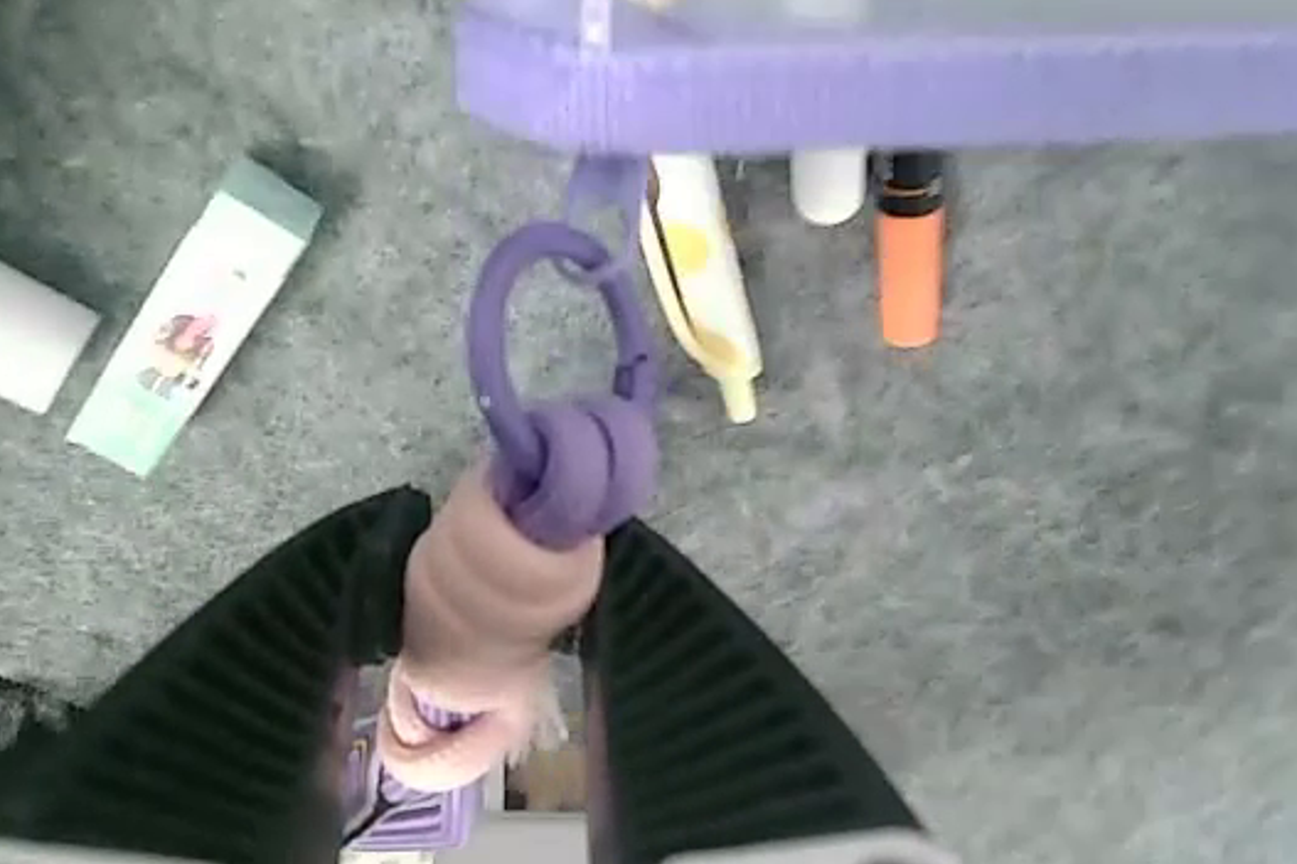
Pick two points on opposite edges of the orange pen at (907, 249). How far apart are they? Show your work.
Real span ~ 1.1 cm
Edge pixels: (874, 249), (943, 249)
Apparent span = 943 - 874 = 69 px
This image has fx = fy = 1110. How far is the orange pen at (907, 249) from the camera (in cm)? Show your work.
Depth = focal length * real span / apparent span = 1110 * 1.1 / 69 = 17.7 cm
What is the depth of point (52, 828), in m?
0.07
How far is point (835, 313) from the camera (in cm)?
20.4
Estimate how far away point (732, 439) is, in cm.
21.7
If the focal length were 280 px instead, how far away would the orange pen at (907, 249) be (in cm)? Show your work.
Depth = focal length * real span / apparent span = 280 * 1.1 / 69 = 4.5 cm
